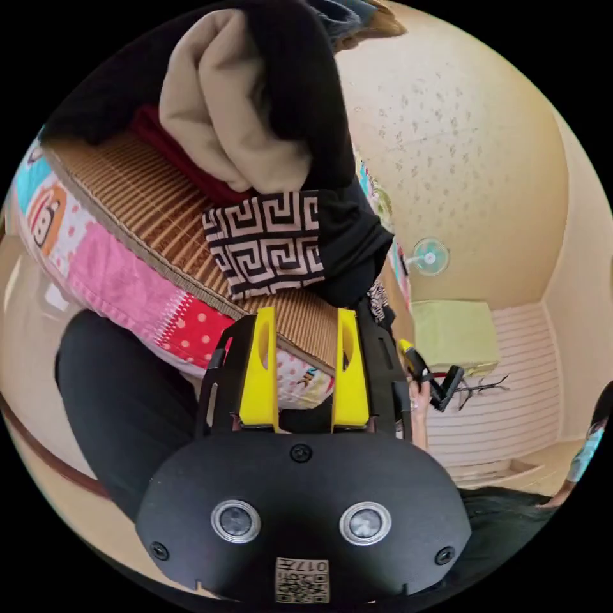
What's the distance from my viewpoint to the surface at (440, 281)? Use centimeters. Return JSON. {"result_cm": 193}
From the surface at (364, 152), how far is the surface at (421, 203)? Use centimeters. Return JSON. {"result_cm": 67}
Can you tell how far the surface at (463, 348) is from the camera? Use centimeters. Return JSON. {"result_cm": 176}
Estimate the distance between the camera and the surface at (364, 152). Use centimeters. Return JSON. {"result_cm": 105}
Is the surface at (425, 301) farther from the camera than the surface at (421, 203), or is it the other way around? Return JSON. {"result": "surface at (425, 301)"}
